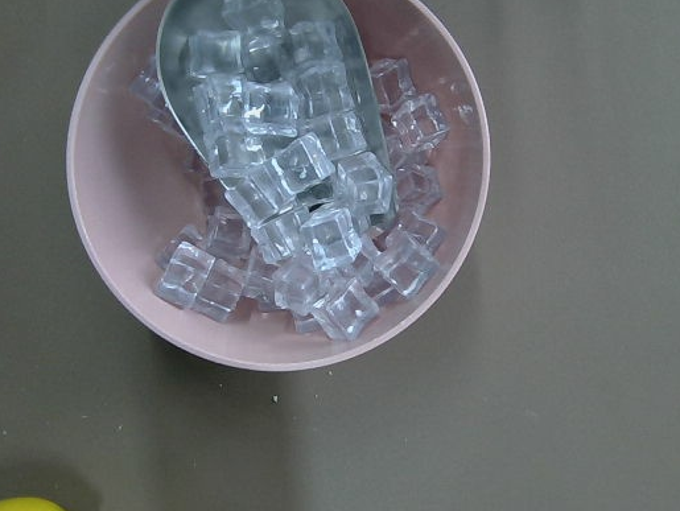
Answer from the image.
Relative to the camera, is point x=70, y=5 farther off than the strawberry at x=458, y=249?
strawberry not found
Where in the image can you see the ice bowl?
x=276, y=161
